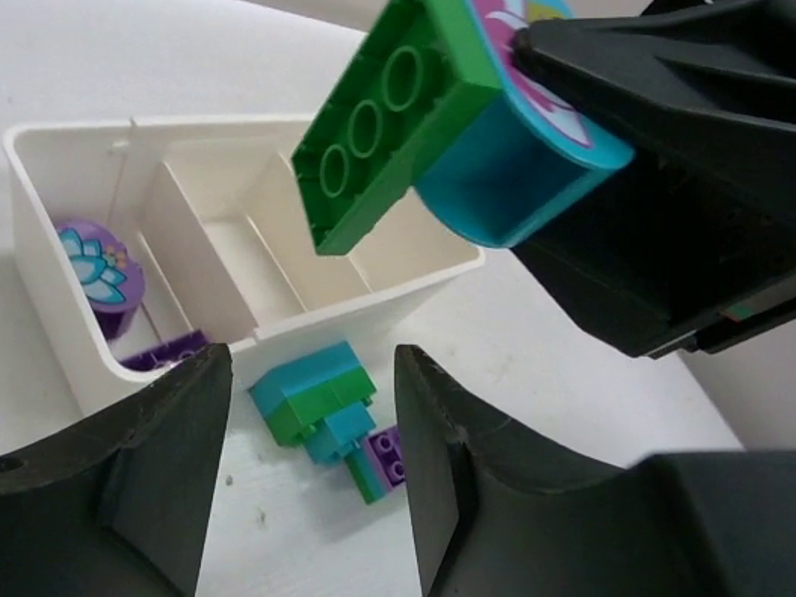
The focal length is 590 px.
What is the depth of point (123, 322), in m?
0.326
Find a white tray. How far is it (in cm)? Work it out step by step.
Location: (204, 171)
Edge pixels: (225, 118), (268, 367)
Span in pixels = √((268 − 225)² + (367 − 118)²) = 253 px
Actual span ≈ 14.8 cm
Distance from the camera = focal length × actual span / span in pixels = 590 × 14.8 / 253 = 34.5 cm
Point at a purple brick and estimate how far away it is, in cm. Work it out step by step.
Location: (381, 443)
Edge pixels: (379, 433), (399, 483)
Span in pixels = √((399 − 379)² + (483 − 433)²) = 54 px
Actual span ≈ 2.9 cm
Distance from the camera = focal length × actual span / span in pixels = 590 × 2.9 / 54 = 31.7 cm
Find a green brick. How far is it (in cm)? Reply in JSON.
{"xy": [419, 80], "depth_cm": 11.9}
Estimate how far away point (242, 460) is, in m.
0.335
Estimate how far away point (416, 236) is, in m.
0.433
